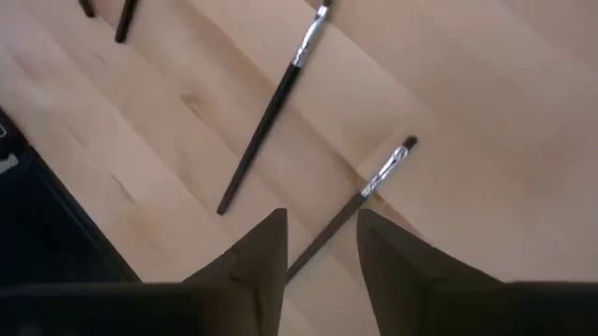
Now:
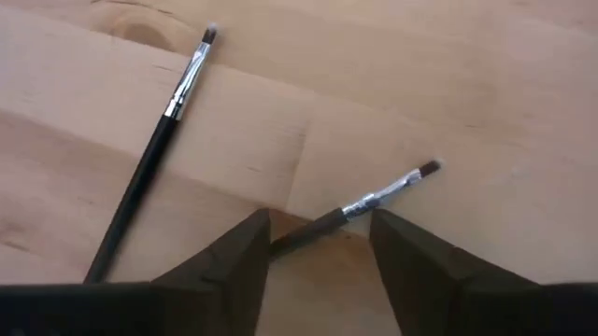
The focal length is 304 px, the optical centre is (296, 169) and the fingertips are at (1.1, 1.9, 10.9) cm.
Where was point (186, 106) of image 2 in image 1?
[307, 57]
